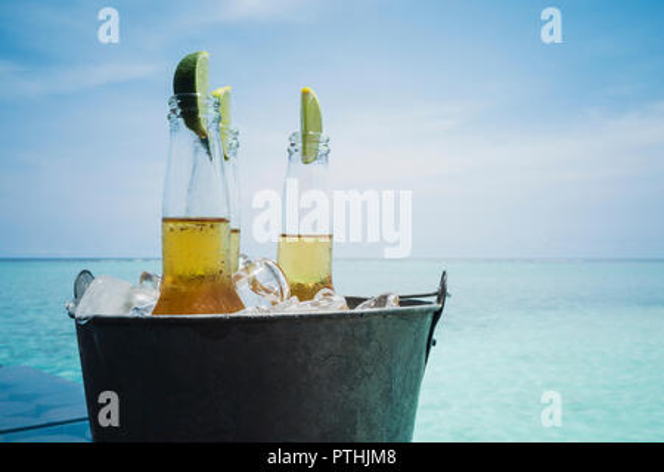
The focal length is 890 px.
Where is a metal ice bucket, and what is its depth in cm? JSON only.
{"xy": [260, 373], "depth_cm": 51.0}
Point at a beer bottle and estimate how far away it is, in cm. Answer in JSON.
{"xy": [195, 214], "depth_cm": 56.1}
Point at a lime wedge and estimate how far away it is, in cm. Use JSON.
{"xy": [194, 84], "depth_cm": 55.6}
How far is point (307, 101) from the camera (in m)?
0.650
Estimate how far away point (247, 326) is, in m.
0.500
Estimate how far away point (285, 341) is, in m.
0.509
